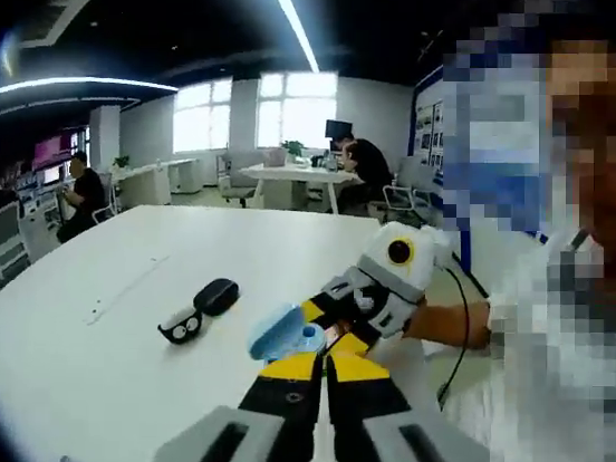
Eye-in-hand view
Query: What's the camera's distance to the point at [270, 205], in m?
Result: 3.115 meters.
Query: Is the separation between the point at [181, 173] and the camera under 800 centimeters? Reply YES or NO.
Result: YES.
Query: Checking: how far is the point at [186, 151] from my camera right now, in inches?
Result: 182.7 inches.
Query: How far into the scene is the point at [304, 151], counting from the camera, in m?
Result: 3.140 meters.
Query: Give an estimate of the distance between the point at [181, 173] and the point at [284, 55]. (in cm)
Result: 312.3 centimeters.
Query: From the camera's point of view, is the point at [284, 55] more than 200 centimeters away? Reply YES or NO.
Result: YES.
